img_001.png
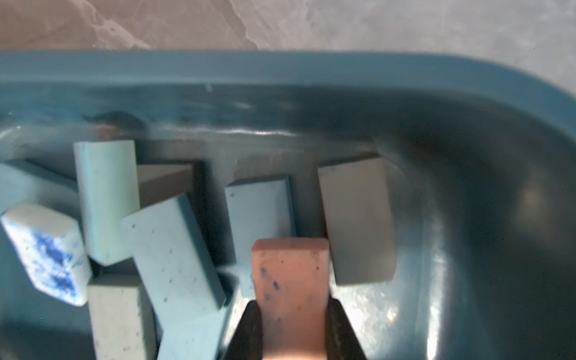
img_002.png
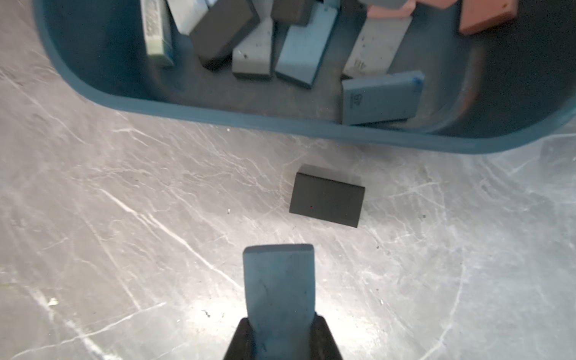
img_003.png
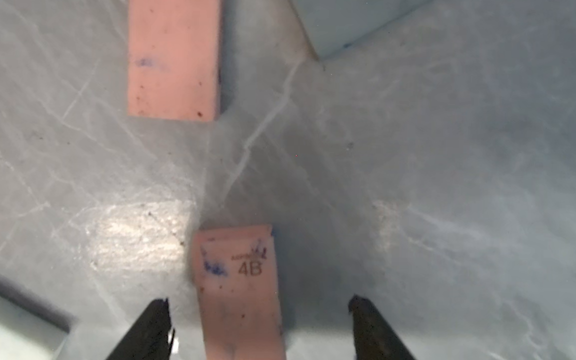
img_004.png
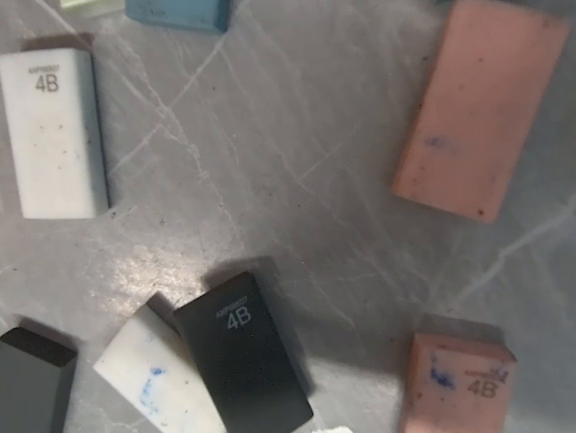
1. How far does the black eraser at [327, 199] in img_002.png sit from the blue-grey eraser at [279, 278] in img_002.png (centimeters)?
approx. 8.5 cm
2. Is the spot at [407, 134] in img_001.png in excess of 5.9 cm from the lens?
yes
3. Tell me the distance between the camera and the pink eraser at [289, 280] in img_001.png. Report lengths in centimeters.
approx. 9.1 cm
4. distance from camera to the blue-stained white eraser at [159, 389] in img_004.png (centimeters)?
approx. 12.7 cm
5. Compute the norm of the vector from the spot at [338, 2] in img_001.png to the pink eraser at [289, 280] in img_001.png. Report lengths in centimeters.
approx. 9.5 cm
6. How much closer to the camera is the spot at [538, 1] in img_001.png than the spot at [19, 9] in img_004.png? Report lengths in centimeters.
2.6 cm
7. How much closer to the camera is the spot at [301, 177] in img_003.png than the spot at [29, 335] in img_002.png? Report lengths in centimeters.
8.7 cm
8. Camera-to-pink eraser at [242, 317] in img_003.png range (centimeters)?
approx. 10.8 cm
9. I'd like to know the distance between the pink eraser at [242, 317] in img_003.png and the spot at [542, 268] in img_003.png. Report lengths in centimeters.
approx. 9.5 cm
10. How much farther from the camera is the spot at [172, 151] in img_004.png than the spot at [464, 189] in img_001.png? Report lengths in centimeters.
2.5 cm
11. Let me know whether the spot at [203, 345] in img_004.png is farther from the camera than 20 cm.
no
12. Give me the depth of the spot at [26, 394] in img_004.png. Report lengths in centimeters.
approx. 13.4 cm
